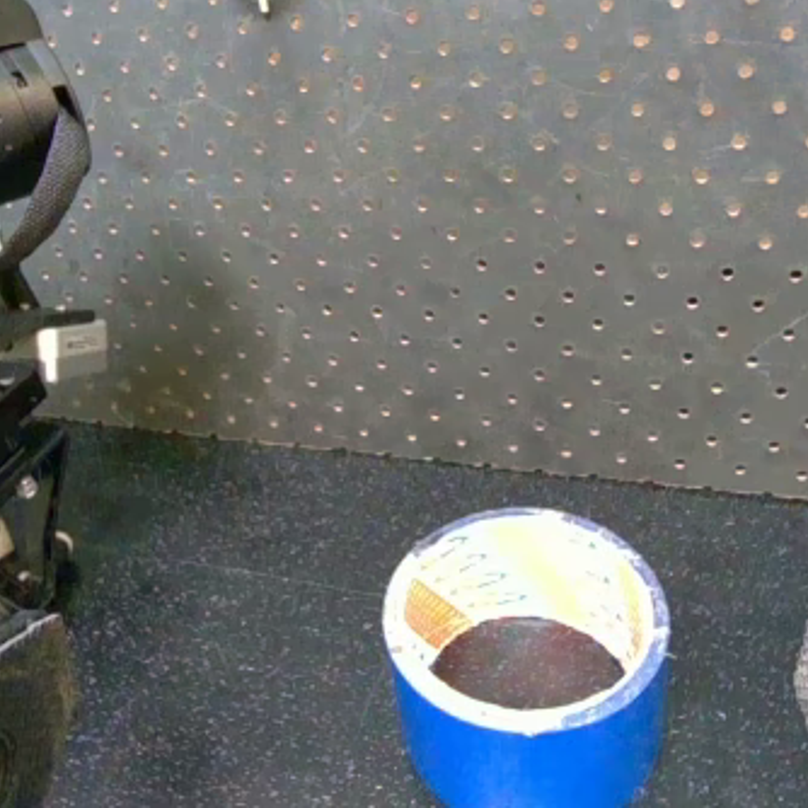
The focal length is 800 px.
Q: is the tape roll at (518,567) on the gripper's right side
Yes or no?
A: Yes.
Q: Can you tell how far the tape roll at (518,567) is from the camera?
A: The depth is 29.3 centimeters.
Q: You're trying to reach the pegboard at (755,231). Move left or right?
A: right
